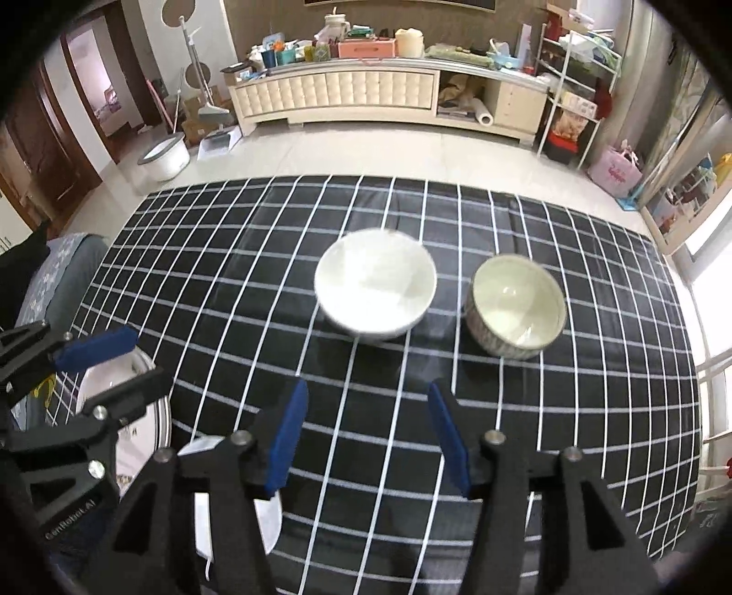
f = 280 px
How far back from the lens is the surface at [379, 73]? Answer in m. 1.019
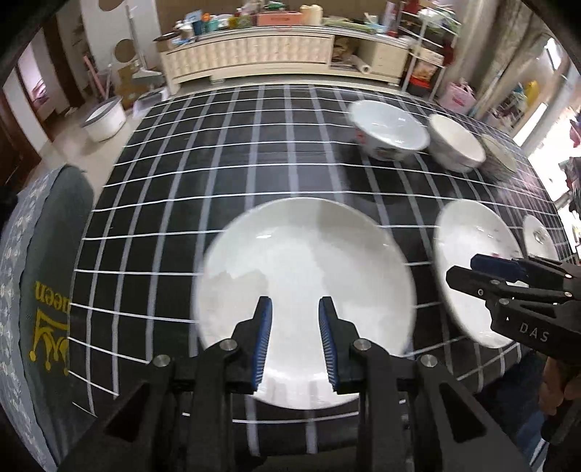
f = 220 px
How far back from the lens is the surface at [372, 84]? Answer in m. 1.292
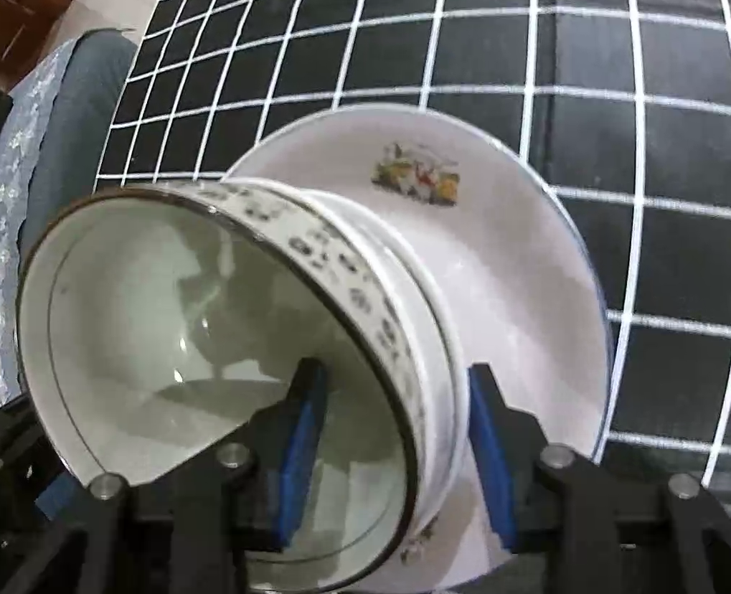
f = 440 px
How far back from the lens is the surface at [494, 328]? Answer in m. 0.141
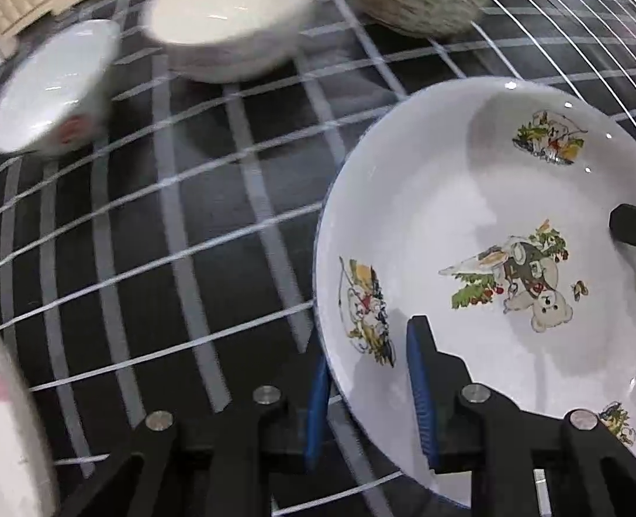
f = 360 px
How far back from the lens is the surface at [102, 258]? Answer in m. 0.188
